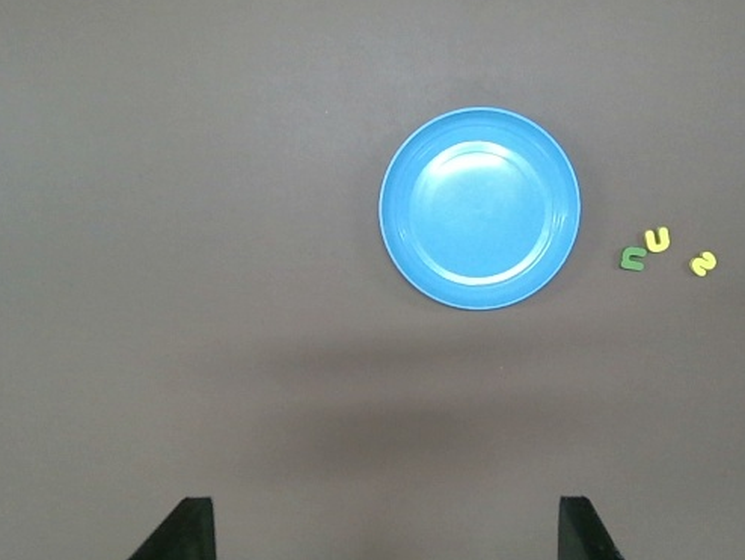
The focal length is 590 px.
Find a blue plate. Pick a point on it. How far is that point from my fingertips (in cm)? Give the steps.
Where the fingertips would meet: pixel (388, 510), depth ≈ 16.4 cm
Blue plate: pixel (478, 192), depth ≈ 58.8 cm
Ahead = object depth - fingertip depth = 58.8 - 16.4 = 42.4 cm
Right of the fingertips ≈ 6.4 cm
Down from the fingertips ≈ -15.9 cm
Distance = √(ahead² + right² + down²) = √(42.4² + 6.4² + (-15.9)²) = 45.7 cm
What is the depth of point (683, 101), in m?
0.581
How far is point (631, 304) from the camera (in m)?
0.613
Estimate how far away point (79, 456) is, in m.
0.633
